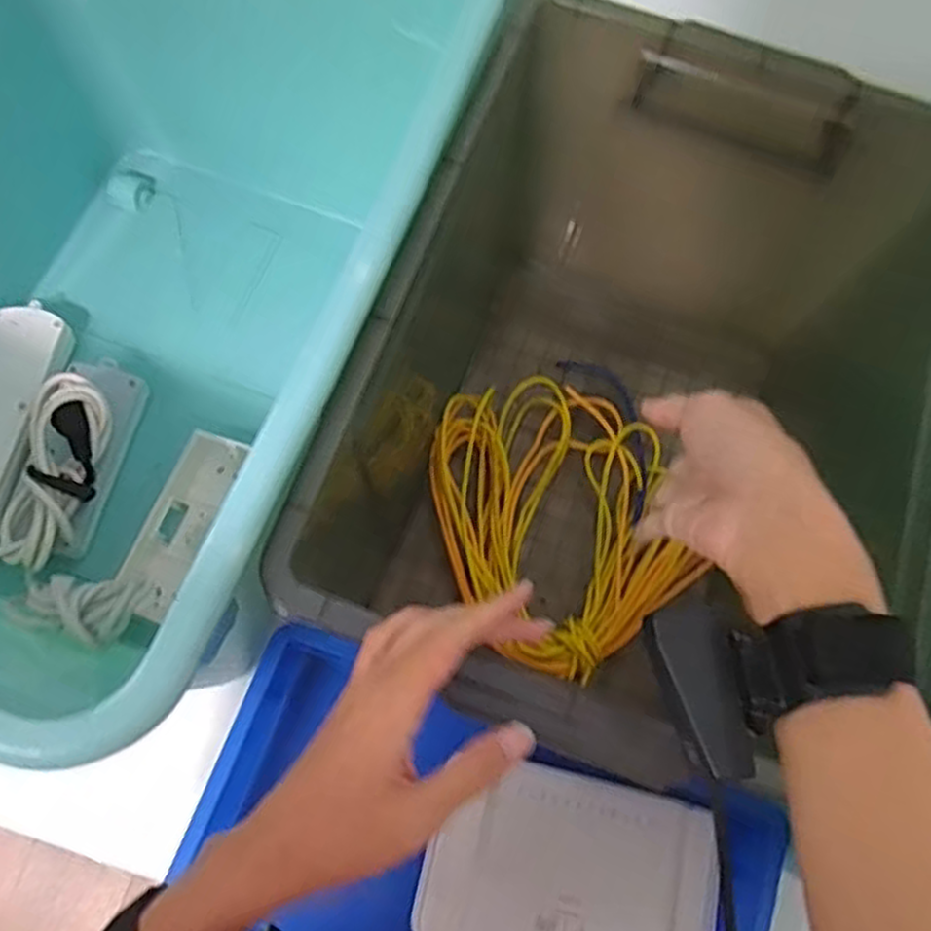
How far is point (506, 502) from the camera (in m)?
0.657
